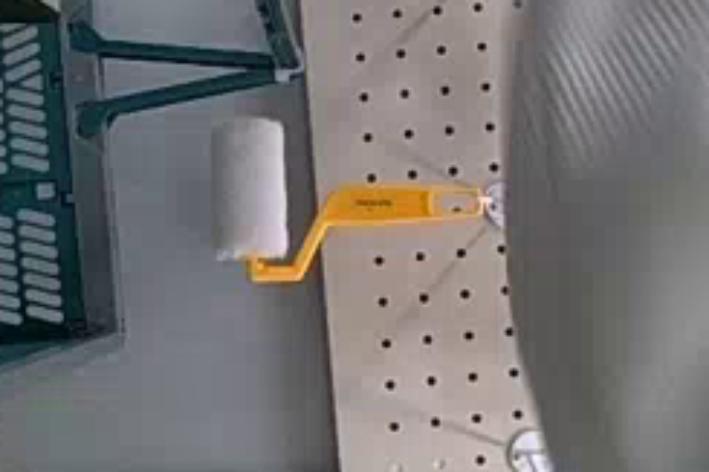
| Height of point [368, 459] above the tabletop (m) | 0.03 |
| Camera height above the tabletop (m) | 0.47 |
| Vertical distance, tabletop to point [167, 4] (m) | 0.00 |
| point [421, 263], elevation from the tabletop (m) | 0.03 |
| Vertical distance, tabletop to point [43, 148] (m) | 0.13 |
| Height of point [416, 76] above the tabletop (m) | 0.03 |
